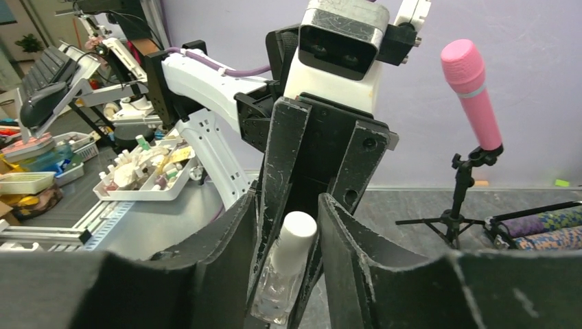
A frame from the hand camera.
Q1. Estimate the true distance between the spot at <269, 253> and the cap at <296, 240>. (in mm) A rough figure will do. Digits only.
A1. 39

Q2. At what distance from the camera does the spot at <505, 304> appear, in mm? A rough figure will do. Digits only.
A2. 31

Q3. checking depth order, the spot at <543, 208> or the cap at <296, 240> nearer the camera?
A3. cap at <296, 240>

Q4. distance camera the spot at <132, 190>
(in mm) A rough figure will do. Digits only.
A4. 817

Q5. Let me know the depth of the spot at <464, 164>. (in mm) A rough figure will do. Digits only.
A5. 485

